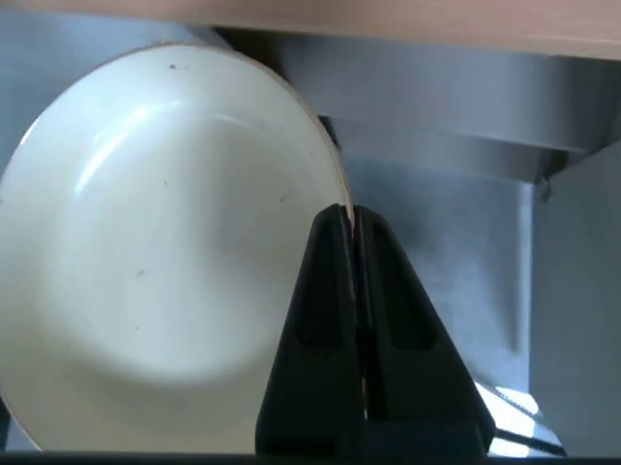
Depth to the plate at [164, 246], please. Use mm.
Approximately 182 mm
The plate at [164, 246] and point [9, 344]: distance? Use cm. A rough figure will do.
Approximately 7 cm
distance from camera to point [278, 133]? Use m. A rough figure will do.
Approximately 0.16 m
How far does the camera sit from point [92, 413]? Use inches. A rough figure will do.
Approximately 7 in
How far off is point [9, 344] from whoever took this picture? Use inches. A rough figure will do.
Approximately 7 in
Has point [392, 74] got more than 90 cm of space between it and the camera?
No
